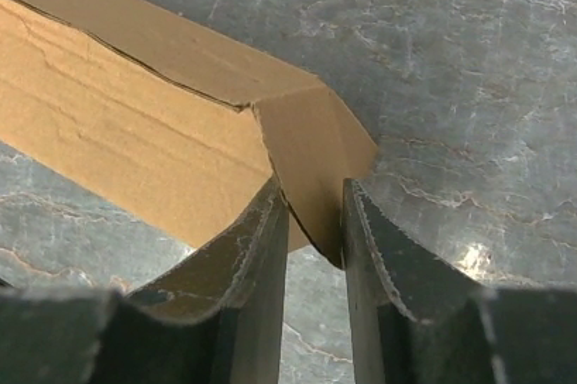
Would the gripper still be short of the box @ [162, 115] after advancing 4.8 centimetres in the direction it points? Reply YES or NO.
NO.
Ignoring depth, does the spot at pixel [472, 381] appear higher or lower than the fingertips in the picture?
In the picture, the spot at pixel [472, 381] appears lower than the fingertips.
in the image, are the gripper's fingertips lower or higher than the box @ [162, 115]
In the image, the gripper's fingertips appear lower than the box @ [162, 115].
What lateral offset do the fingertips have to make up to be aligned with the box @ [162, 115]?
I'd say 4.7 centimetres left.
